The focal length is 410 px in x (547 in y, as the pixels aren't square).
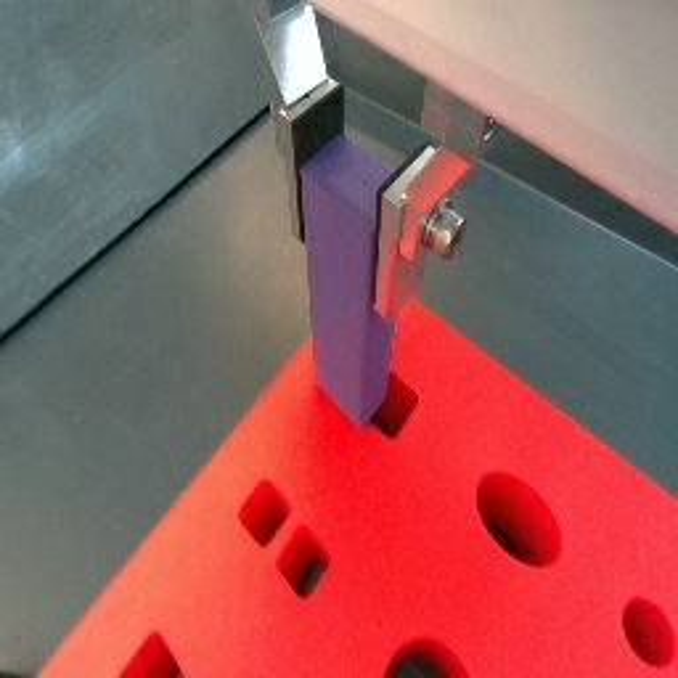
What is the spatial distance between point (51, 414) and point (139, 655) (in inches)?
6.48

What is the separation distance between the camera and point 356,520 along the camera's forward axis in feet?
0.596

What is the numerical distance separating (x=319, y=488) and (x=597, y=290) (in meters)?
0.230

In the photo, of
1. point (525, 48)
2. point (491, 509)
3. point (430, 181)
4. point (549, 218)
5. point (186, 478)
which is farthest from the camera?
point (549, 218)

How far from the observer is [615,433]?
242mm

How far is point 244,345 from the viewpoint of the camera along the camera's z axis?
28.8cm

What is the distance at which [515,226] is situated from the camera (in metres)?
0.321

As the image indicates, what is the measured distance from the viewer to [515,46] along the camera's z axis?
0.065 meters

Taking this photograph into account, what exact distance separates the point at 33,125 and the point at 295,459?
0.299 meters

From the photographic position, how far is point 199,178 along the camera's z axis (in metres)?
0.372

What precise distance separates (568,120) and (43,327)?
35.4 centimetres

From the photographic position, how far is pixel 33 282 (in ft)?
1.026

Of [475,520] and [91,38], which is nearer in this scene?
[475,520]

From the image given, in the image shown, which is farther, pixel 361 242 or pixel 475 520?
pixel 475 520

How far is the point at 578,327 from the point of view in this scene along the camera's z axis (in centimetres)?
27.6

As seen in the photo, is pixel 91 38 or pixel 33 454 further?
pixel 91 38

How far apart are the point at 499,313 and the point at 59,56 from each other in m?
0.372

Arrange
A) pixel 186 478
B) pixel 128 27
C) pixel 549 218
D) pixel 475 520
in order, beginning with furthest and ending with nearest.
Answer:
pixel 128 27
pixel 549 218
pixel 186 478
pixel 475 520

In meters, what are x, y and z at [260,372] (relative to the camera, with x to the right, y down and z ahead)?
(-0.047, 0.017, 0.278)

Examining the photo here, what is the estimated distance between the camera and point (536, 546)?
19.4cm

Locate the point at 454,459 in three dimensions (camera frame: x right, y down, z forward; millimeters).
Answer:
(57, 42, 191)

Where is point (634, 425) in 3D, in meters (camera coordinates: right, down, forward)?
(0.180, 0.039, 0.243)

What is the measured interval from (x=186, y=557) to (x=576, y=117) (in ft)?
0.598
